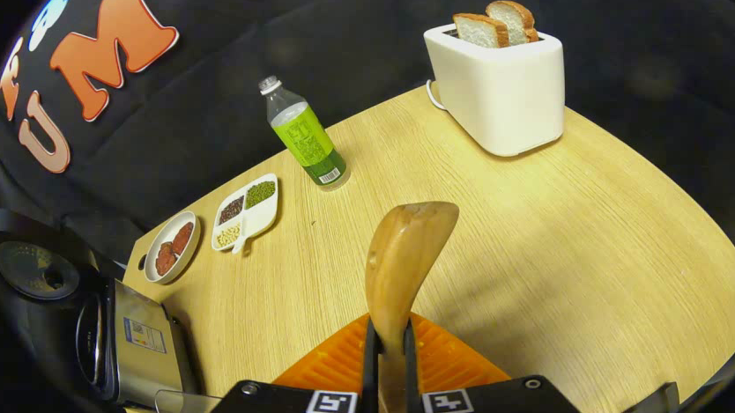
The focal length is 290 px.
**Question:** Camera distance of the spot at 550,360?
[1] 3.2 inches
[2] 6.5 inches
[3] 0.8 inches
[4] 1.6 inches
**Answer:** [2] 6.5 inches

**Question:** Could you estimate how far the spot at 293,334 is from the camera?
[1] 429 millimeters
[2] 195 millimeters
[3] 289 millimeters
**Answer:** [3] 289 millimeters

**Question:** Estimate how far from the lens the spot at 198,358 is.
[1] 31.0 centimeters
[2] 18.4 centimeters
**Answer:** [1] 31.0 centimeters

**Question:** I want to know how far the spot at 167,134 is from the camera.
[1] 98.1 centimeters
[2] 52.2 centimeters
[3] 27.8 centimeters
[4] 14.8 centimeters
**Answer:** [2] 52.2 centimeters

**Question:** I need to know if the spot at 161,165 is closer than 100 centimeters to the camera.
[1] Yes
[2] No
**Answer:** [1] Yes

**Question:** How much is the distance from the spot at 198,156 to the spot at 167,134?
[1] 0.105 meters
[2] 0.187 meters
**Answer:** [1] 0.105 meters

